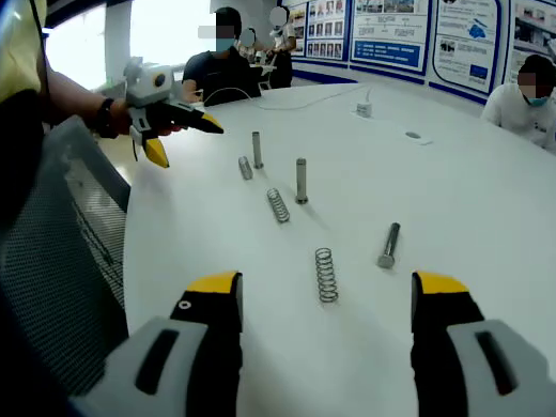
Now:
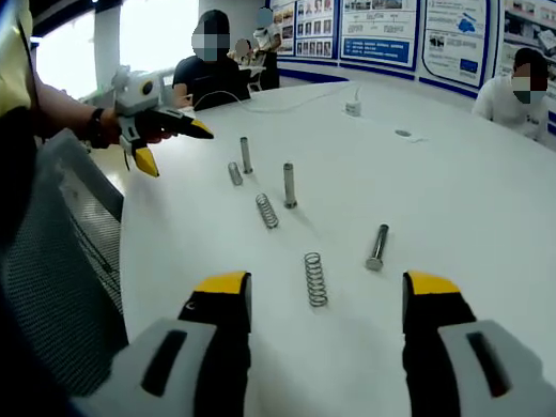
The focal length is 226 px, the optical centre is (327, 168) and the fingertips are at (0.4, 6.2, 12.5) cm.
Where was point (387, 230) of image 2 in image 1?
[398, 229]
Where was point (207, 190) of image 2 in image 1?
[217, 183]
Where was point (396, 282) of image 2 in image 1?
[405, 281]
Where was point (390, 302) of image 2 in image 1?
[399, 300]
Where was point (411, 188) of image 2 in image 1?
[420, 189]
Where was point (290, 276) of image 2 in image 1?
[299, 271]
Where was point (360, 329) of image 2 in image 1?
[369, 327]
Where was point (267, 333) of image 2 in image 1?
[265, 331]
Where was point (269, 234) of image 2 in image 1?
[280, 228]
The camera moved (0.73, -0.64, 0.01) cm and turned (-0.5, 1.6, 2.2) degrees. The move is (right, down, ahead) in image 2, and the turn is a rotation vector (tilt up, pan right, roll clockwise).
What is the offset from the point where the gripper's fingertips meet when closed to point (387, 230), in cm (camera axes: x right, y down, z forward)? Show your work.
Same point in image 1: (398, 229)
Lens distortion: small
Corrected for the turn = (398, 229) rotated by (0.5, -1.6, -2.2) degrees = (393, 224)
Disparity in x = 393 - 387 = 6 px, too small to triangulate
Depth by eye ≈ 24.2 cm
Right of the camera ≈ 6.7 cm
Down from the camera ≈ 7.0 cm
From the fingertips = (right, down, depth) - fingertips = (6.7, 7.0, 24.2) - (0.4, 6.2, 12.5) = (6.3, 0.8, 11.7) cm
Between the fingers? no
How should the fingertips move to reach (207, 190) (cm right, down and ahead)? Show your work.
Same point in image 1: (217, 183)
Lens distortion: too large to triangulate
Depth by eye ≈ 30.2 cm
Right of the camera ≈ -17.9 cm
Down from the camera ≈ 3.3 cm
From the fingertips = (right, down, depth) - fingertips = (-17.9, 3.3, 30.2) - (0.4, 6.2, 12.5) = (-18.3, -2.9, 17.7) cm
Between the fingers? no
